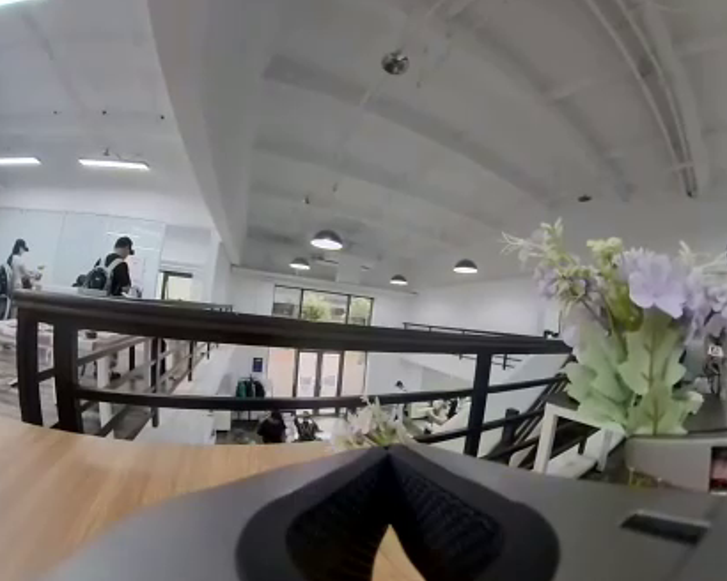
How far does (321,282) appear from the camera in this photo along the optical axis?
6.108 meters

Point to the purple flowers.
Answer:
(646, 310)

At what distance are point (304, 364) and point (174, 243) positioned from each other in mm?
3819

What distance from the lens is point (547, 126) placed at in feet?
8.772

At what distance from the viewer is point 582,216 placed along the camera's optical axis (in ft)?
13.726

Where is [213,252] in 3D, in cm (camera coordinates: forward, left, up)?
(445.3, 266.5, 71.4)

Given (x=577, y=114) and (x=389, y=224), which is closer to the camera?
(x=577, y=114)

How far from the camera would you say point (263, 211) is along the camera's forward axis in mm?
5780

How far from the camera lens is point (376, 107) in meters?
2.949

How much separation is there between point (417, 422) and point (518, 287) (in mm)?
3894

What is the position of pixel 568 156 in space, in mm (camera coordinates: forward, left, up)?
(3087, -2898, 1999)

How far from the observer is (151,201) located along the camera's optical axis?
377.9 centimetres

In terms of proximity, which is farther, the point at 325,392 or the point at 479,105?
the point at 325,392

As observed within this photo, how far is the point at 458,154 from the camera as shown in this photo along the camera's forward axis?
3644 millimetres

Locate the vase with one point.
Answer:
(667, 461)

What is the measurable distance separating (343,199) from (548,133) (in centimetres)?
367.1

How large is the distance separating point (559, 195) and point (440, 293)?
3.381 m

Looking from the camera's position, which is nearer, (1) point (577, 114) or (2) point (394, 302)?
(1) point (577, 114)

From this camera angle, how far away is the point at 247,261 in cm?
603.8
